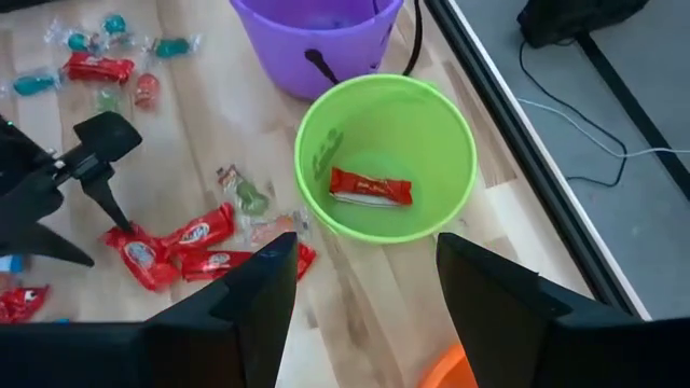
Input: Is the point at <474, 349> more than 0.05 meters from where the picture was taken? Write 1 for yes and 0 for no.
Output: 1
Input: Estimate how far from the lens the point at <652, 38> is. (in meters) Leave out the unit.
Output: 1.521
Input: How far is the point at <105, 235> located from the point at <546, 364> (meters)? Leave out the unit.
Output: 0.423
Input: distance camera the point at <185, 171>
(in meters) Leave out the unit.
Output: 0.397
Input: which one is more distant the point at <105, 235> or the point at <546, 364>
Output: point at <105, 235>
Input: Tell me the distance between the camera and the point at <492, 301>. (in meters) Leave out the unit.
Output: 0.078
